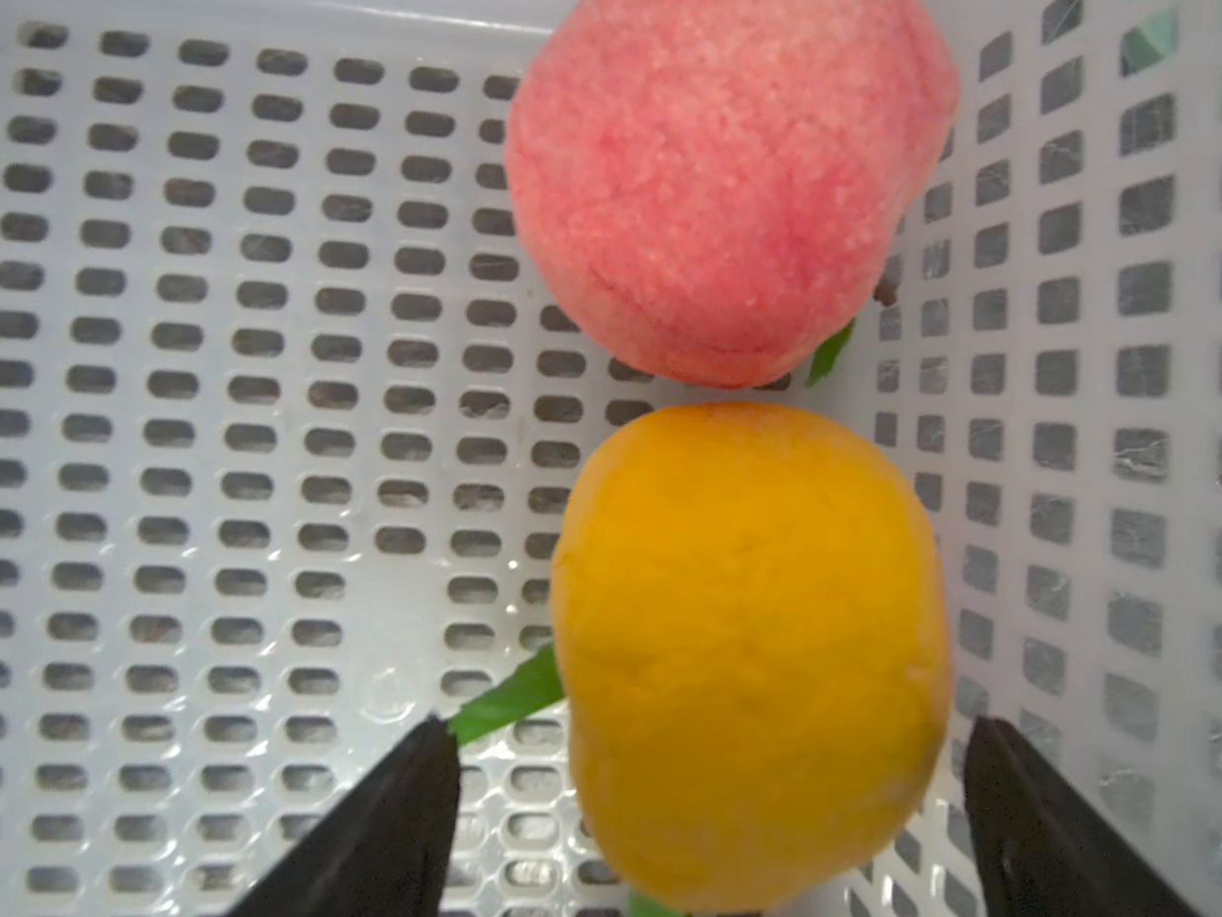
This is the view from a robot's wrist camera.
the depth move for the green leaf to reach the yellow peach seen at (750, 661), relative to the camera, is closer
camera-frame move from the yellow peach seen at (750, 661) to the pink peach seen at (728, 150): 0 centimeters left, 6 centimeters up and 0 centimeters forward
With respect to the pink peach seen at (728, 150), the green leaf is positioned to the left in the frame.
The vertical direction in the picture that takes the pink peach seen at (728, 150) to the green leaf is down.
